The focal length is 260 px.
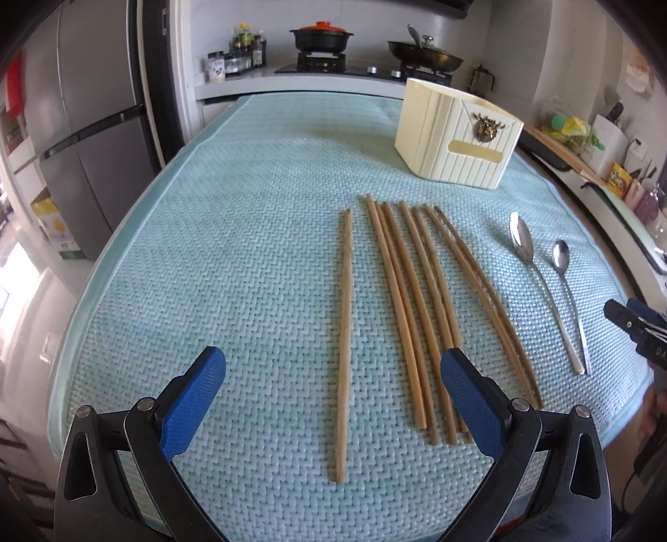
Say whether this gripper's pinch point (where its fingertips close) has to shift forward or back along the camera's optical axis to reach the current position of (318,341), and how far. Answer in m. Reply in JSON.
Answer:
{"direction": "forward", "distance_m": 0.037}

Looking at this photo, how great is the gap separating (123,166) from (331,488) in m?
1.103

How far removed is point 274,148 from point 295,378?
1.091ft

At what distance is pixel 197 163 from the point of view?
31.8 centimetres

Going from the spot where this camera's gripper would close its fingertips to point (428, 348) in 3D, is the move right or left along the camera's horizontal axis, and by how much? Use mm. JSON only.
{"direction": "right", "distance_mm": 68}

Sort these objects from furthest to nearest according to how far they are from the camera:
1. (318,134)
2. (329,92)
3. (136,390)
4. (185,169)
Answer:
(329,92) → (318,134) → (185,169) → (136,390)

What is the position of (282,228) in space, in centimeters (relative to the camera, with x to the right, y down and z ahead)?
(-4.6, -4.4, 23.7)

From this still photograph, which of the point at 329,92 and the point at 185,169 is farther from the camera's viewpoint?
the point at 329,92

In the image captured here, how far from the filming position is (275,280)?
19.7 cm

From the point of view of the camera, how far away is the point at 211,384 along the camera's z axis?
9.4 cm

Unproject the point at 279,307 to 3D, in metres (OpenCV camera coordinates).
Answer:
(-0.038, 0.023, 0.182)

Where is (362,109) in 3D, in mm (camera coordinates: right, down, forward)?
(76, -407, 533)

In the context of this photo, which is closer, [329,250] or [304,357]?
[304,357]

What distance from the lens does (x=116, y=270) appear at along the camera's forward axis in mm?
188

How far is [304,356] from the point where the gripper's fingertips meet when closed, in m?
0.037

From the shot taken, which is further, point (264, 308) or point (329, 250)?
point (329, 250)

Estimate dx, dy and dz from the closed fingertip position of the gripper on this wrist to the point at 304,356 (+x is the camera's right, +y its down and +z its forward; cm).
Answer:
(-1.7, 1.7, 2.9)

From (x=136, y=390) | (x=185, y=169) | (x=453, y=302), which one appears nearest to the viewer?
(x=136, y=390)

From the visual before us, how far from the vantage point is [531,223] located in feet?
0.955

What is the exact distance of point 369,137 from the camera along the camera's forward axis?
1.324 ft

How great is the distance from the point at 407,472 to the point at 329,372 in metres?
0.081

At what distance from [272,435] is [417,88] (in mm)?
401

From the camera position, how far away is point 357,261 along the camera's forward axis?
216 millimetres

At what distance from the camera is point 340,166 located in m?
0.322

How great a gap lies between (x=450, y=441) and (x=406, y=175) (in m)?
0.313

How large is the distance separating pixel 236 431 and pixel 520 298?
26.1 cm

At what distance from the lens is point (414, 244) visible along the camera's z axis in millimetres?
231
